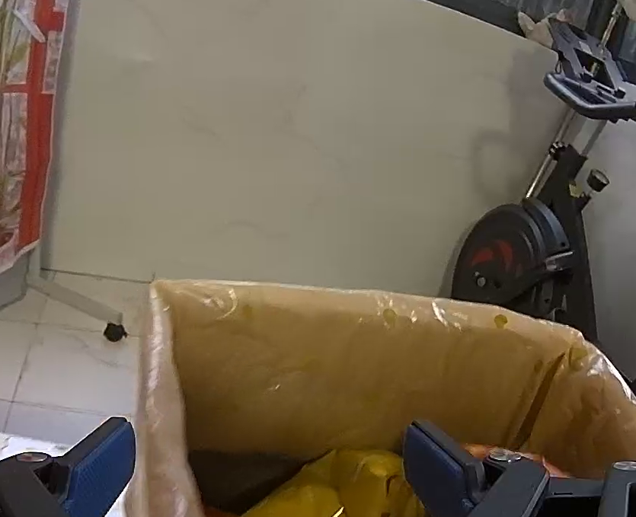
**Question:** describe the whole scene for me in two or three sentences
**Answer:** an open brown container with shiny, wrinkled sides sits in front of a pale wall, with something glossy and yellow inside it. dark gripper fingers with blue pads poke in from the bottom of the view. there's a black exercise bike on the right, and on the left some red-patterned material hangs above a light tiled floor.

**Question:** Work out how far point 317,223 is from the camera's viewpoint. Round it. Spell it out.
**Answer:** One hundred sixty-seven centimetres

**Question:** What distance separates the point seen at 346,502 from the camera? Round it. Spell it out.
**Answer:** Thirty centimetres

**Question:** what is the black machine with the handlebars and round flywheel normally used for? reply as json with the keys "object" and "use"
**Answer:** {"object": "exercise bike", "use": "indoor cycling workouts"}

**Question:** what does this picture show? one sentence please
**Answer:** it shows a gripper's view over an open brown container with something shiny and yellow in it, in a room with a pale wall and an exercise bike.

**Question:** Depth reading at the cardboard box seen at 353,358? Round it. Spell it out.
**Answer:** Thirty-three centimetres

